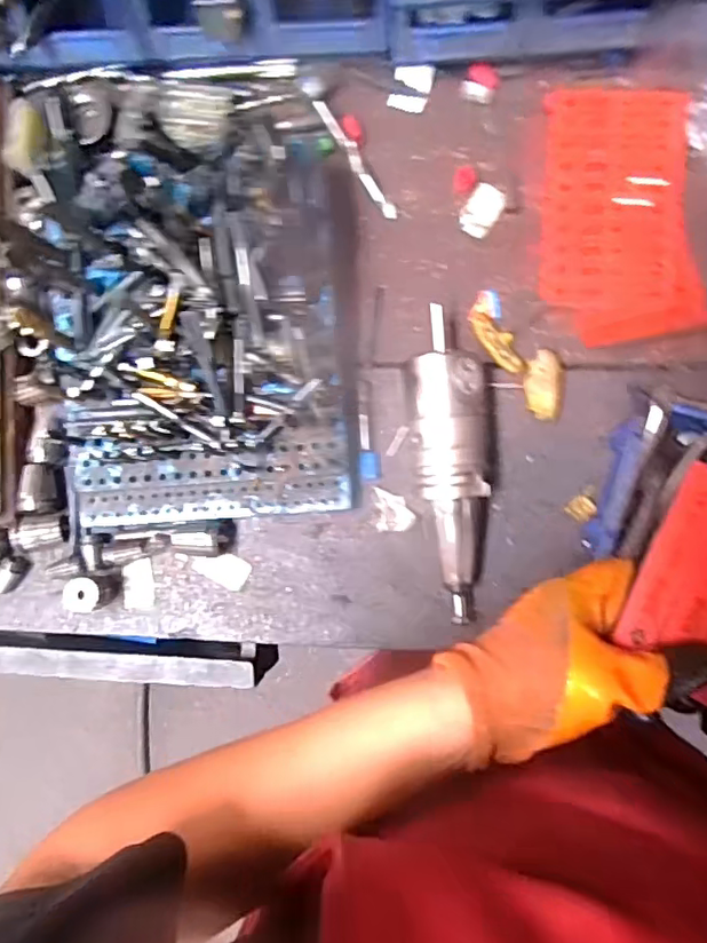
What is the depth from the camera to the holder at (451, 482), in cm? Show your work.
Edges: (439, 303), (459, 624)
Real span across the line of sight ~ 25.8 cm
Span in the image = sqrt((459 - 439)**2 + (624 - 303)**2) = 322 px
Focal length ~ 650 px
Depth = focal length * real span / span in the image = 650 * 25.8 / 322 = 52.1 cm
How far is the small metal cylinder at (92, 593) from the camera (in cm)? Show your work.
Edges: (62, 594), (121, 591)
Real span across the line of sight ~ 5.0 cm
Span in the image = sqrt((121 - 62)**2 + (594 - 591)**2) = 59 px
Depth = focal length * real span / span in the image = 650 * 5.0 / 59 = 55.1 cm
